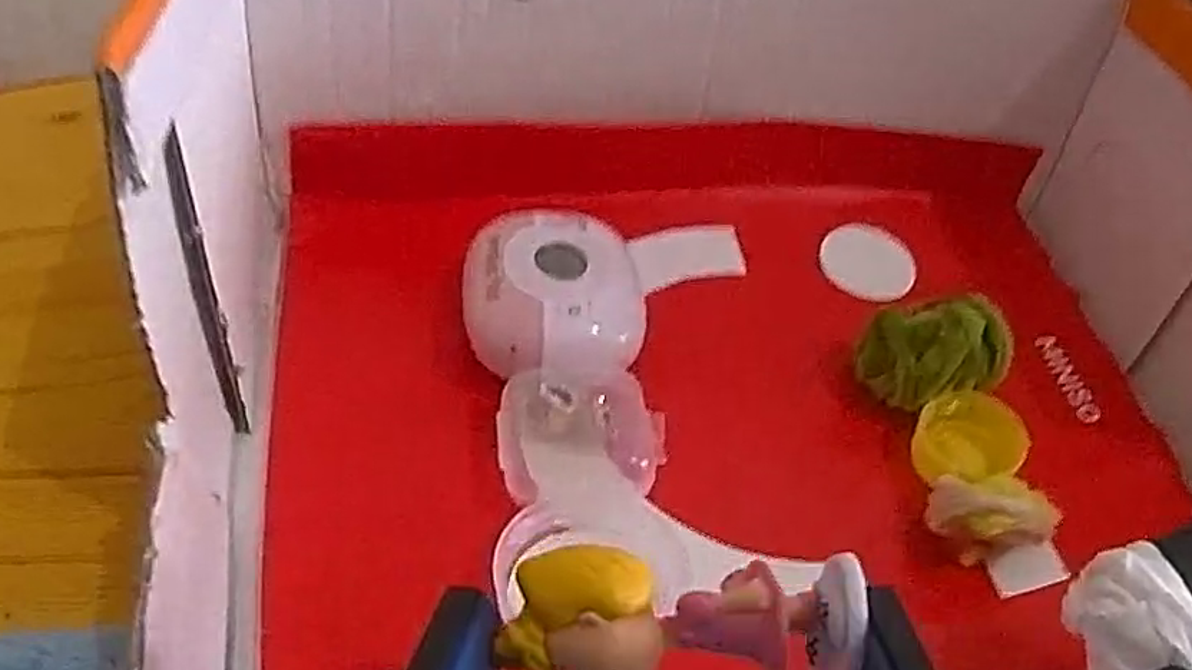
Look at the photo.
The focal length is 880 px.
Q: Starting at the green pom-pom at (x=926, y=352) in the picture, which direction, right or left, leads horizontally to the doll figurine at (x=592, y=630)?
A: Left.
Q: If a depth cutoff kept only the closer of the green pom-pom and the doll figurine, would the green pom-pom be cut out?
A: Yes.
Q: Making a two-panel strip of the doll figurine and the green pom-pom arranged as they are in the photo, which panel goes on the left, the doll figurine or the green pom-pom?
A: The doll figurine.
Q: With y pointing up, when moving the mouse from the green pom-pom to the doll figurine, is the vertical offset positive or negative?
A: Negative.
Q: Which fits the blank to make this false, closer to or farther from: 'the doll figurine is ___ the camera than the green pom-pom'?
A: Farther from.
